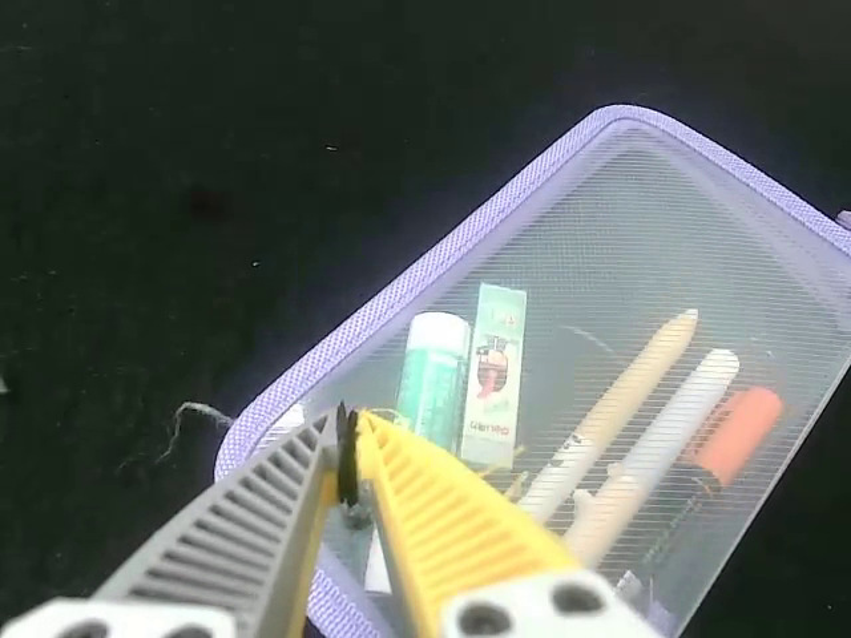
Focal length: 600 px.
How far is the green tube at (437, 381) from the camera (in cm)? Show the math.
Real span ≈ 2.0 cm
Edge pixels: (402, 377), (463, 384)
Span in pixels = √((463 − 402)² + (384 − 377)²) = 61 px
Depth = focal length × real span / span in pixels = 600 × 2.0 / 61 = 19.7 cm
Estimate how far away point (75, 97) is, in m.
0.242
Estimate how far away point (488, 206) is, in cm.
22.5
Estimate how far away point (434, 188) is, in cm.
23.5
